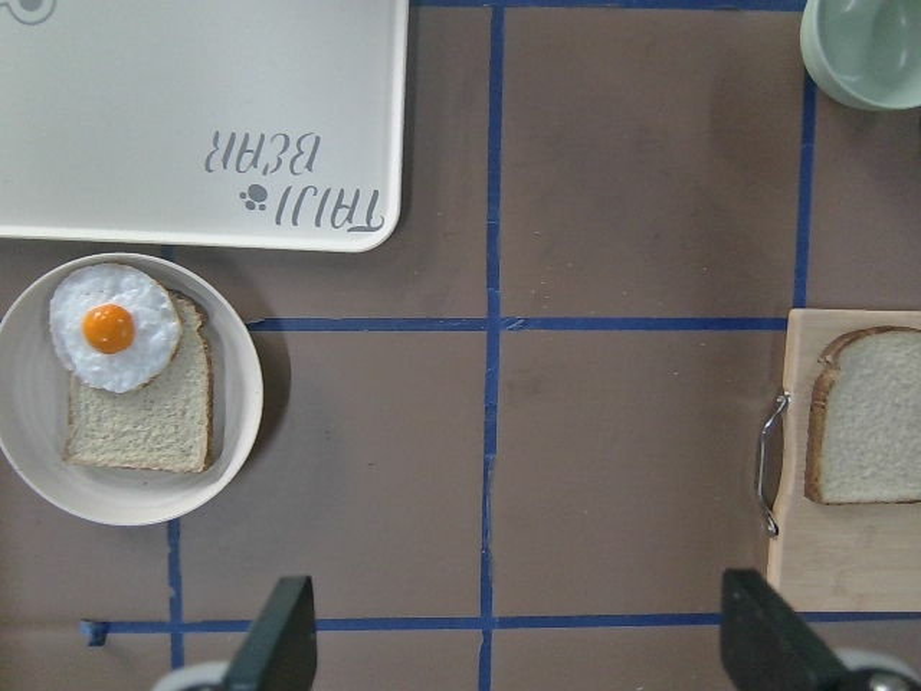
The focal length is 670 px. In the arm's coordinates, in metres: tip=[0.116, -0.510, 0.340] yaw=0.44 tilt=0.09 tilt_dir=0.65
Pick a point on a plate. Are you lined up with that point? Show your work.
Plate: pixel (101, 495)
Where the gripper would land: (442, 390)
Error right in the image ≈ -0.245 m
Error up in the image ≈ -0.068 m
Image right, in the arm's axes = (cos(yaw), sin(yaw)) = (cos(0.44), sin(0.44)) = (0.905, 0.426)
Image up, in the arm's axes = (-sin(yaw), cos(yaw)) = (-0.426, 0.905)
Move = error right × image right + error up × image up = -0.245 × (0.905, 0.426) + (-0.068) × (-0.426, 0.905) = (-0.193, -0.166) m
New position = tip + move = (0.116, -0.510) + (-0.193, -0.166) = (-0.077, -0.676) m
Distance to move = √((-0.193)² + (-0.166)²) = 0.255 m
Lined up (within 0.02 m)? 0.255 ≥ 0.02, so no
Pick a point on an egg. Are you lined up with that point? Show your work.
Egg: pixel (112, 323)
Where the gripper would land: (442, 390)
Error right in the image ≈ -0.223 m
Error up in the image ≈ 0.055 m
Image right, in the arm's axes = (cos(yaw), sin(yaw)) = (cos(0.44), sin(0.44)) = (0.905, 0.426)
Image up, in the arm's axes = (-sin(yaw), cos(yaw)) = (-0.426, 0.905)
Move = error right × image right + error up × image up = -0.223 × (0.905, 0.426) + 0.055 × (-0.426, 0.905) = (-0.225, -0.045) m
New position = tip + move = (0.116, -0.510) + (-0.225, -0.045) = (-0.109, -0.555) m
Distance to move = √((-0.225)² + (-0.045)²) = 0.229 m
Lined up (within 0.02 m)? 0.229 ≥ 0.02, so no
